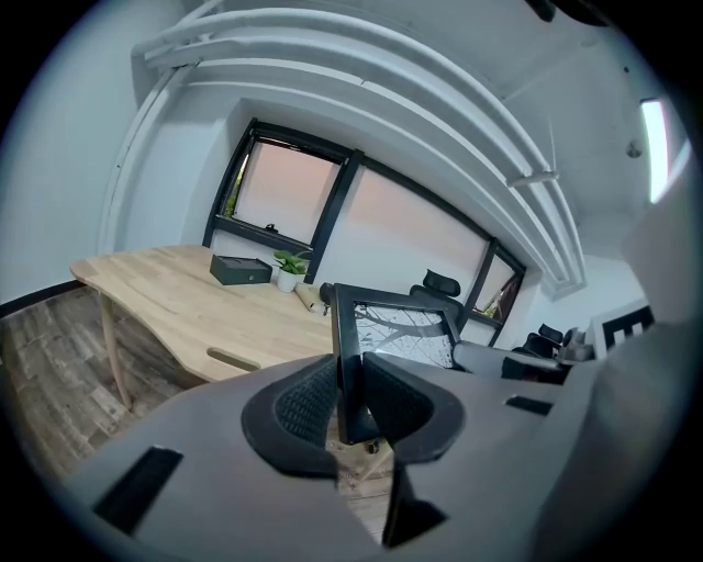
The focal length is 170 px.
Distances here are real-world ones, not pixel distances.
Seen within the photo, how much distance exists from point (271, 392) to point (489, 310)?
261.6 centimetres

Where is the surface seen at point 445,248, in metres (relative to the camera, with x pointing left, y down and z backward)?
(-0.919, -0.282, -1.459)

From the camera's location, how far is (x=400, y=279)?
1.438 meters

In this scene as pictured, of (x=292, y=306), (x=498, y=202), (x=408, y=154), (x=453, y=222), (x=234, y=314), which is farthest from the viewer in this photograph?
(x=453, y=222)

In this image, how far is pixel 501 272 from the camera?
5.561ft

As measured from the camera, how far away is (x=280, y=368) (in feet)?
0.262

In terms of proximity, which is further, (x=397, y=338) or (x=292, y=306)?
(x=292, y=306)

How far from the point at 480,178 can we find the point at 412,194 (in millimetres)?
571

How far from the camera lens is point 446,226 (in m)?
1.408

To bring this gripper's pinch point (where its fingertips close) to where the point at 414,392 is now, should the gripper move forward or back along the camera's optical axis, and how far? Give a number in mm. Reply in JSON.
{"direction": "back", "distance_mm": 48}

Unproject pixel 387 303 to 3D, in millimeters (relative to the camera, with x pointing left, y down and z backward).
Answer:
(-30, 21, -133)

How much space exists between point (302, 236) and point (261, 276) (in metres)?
0.708

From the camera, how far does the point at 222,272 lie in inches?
21.35

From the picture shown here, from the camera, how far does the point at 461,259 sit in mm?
1518

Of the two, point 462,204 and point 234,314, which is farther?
point 462,204

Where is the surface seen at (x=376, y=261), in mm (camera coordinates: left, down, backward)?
(-218, -134, -1368)

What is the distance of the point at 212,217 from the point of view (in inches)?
39.95

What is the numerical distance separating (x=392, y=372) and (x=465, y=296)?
1992 mm

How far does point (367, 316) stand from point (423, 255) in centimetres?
148.2

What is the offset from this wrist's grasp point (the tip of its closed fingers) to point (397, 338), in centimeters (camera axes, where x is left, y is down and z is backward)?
(-3.0, -0.4, -1.6)

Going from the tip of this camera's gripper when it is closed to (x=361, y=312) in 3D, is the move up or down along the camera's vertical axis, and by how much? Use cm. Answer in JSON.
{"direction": "up", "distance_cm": 2.7}

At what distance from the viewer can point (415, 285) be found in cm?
117.1

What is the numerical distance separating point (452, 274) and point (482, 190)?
84.2cm

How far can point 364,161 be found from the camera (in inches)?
44.73

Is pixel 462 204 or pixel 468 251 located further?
pixel 468 251

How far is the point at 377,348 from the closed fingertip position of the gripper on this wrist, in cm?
1.5

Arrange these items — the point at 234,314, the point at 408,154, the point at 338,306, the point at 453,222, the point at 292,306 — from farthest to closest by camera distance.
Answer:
the point at 453,222
the point at 408,154
the point at 292,306
the point at 234,314
the point at 338,306
